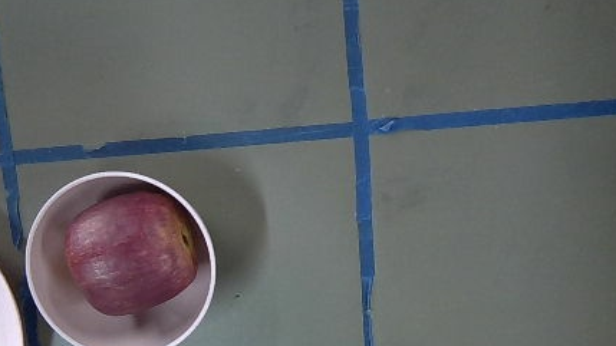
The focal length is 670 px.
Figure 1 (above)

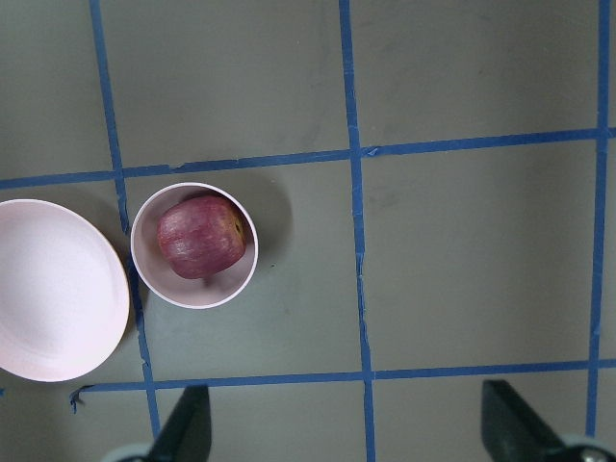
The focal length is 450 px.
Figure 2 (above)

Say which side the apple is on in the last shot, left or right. left
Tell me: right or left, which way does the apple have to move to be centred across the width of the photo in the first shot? right
